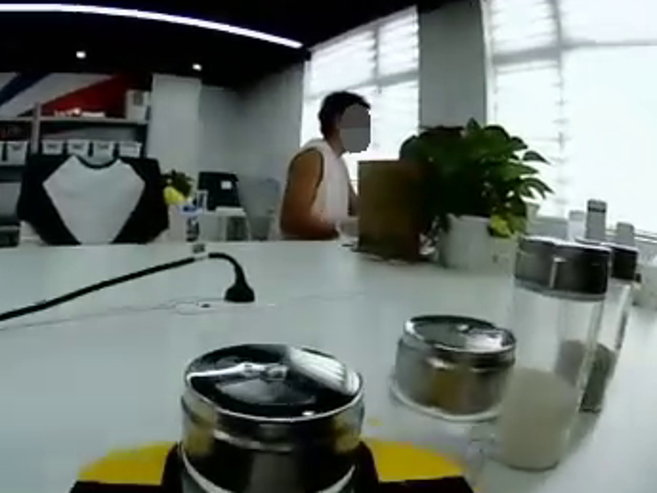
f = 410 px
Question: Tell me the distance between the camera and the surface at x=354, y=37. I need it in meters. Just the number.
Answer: 3.63

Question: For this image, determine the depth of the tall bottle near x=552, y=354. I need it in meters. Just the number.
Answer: 0.17

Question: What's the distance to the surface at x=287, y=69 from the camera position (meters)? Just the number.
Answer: 4.46

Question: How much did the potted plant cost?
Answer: I can't tell the plant's price from a photo.

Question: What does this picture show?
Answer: It shows a white table with metal-lidded jars, clear shaker-like bottles, a black cable and a potted plant, with a person in a sleeveless white top in the background.

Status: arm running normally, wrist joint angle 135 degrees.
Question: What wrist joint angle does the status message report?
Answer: 135 degrees

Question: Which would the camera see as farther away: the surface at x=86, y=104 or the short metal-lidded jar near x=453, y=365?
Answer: surface at x=86, y=104

